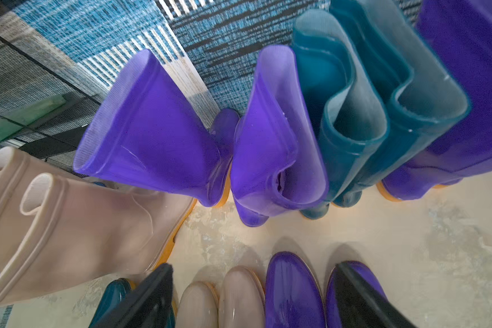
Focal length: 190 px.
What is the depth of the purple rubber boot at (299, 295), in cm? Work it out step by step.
Real span ≈ 8.7 cm
Edges: (266, 295), (320, 295)
Span in the image = 320 − 266 = 54 px
Distance = focal length × real span ÷ span in the image = 190 × 8.7 ÷ 54 = 30.6 cm
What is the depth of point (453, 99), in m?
0.114
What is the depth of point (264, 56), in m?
0.188
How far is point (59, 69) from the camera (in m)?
0.390
